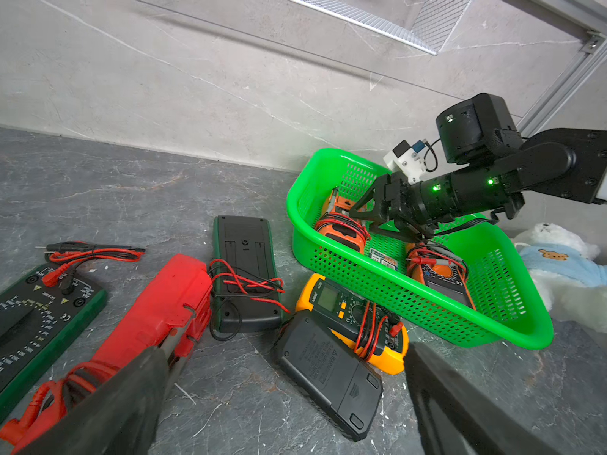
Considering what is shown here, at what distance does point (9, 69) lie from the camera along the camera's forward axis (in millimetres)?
370

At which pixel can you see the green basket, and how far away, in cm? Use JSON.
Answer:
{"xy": [395, 287], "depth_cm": 35.1}

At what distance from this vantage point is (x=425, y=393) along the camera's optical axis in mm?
90

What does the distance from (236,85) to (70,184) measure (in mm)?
320

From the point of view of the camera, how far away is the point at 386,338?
0.322m

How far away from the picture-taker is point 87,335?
253 millimetres

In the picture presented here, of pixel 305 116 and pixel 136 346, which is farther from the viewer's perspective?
pixel 305 116

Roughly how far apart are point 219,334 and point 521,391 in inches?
16.93

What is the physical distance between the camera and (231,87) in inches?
18.56

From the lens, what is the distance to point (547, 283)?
1.598 ft

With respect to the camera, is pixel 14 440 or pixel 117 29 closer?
pixel 14 440

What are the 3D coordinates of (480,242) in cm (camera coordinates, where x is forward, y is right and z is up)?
(49.2, 32.0, -2.5)

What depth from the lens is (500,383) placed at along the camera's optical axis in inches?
15.34

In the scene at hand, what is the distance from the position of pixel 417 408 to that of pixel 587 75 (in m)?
0.828

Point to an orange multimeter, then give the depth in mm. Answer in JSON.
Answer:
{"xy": [340, 232], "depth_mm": 400}

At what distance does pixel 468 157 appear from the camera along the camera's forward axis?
325mm

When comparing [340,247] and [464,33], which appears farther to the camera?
[464,33]

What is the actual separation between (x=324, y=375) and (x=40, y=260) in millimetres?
351

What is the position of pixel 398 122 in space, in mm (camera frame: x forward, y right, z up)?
(602, 217, 230)
